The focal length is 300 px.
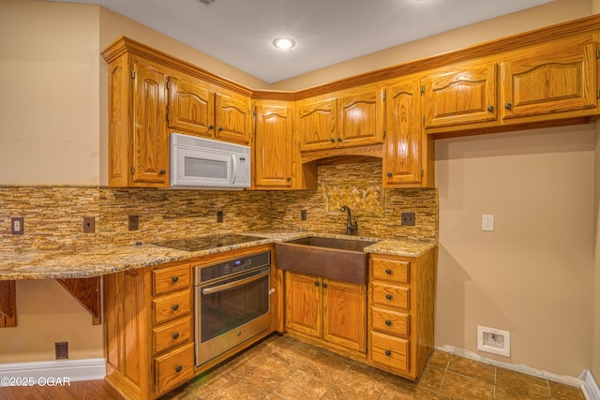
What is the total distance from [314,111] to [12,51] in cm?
218

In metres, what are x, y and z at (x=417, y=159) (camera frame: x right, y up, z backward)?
(0.89, 0.30, -2.28)

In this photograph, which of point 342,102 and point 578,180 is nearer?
point 578,180

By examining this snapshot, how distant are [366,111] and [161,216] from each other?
188cm

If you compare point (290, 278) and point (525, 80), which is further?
point (290, 278)

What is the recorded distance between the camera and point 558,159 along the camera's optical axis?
6.64ft

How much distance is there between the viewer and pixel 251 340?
7.99 ft

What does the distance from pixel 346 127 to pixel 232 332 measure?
1.88 meters

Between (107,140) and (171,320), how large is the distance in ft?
4.33

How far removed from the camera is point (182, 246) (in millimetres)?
2170

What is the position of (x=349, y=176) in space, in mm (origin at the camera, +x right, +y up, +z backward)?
(476, 227, -2928)

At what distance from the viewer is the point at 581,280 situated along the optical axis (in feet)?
6.49

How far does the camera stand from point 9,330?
6.49 ft

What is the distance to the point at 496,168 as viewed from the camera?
7.29 feet

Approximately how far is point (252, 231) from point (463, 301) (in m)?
1.98

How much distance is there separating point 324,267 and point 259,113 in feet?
5.16

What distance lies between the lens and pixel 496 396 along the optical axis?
1.90 m

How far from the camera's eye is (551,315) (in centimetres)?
207

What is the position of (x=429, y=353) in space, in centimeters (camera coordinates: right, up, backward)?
(101, -120, -236)

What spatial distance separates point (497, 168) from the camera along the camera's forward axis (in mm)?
2219
